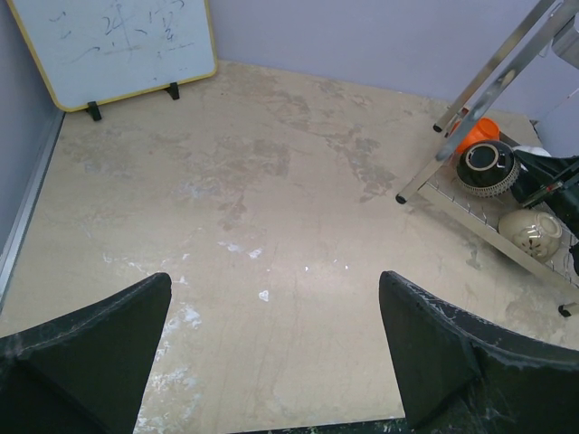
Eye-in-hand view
A string stretched from the spot at (564, 270) to the spot at (199, 222) would measure 74.3 cm.
The distance from the spot at (36, 202) to the spot at (305, 214) is 41.6 cm.
The estimated depth of the spot at (564, 270) from the camera is 72.7 cm.
Of the spot at (1, 249) and the spot at (147, 68), the lower depth value goes to the spot at (1, 249).
Between the spot at (441, 105) and the spot at (147, 68), the distance is 69.0 cm.
Looking at the spot at (36, 202) and the spot at (441, 105), the one further back is the spot at (441, 105).
The spot at (199, 222) lies at roughly 56.6 cm from the camera.
